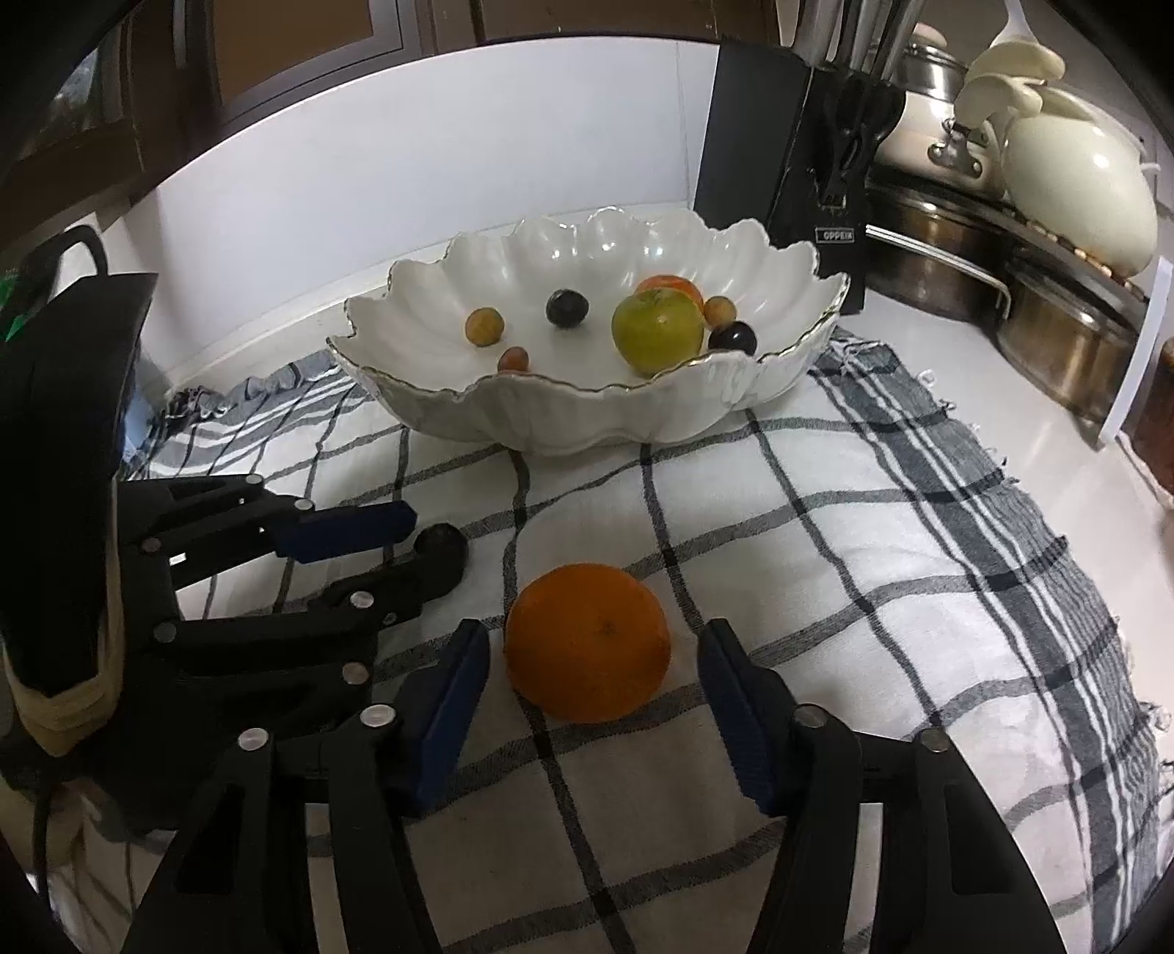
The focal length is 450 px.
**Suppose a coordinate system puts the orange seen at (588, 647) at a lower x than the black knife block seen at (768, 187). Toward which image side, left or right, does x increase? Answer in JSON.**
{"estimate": "right"}

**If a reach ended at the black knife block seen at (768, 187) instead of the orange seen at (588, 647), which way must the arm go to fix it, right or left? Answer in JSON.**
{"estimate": "left"}

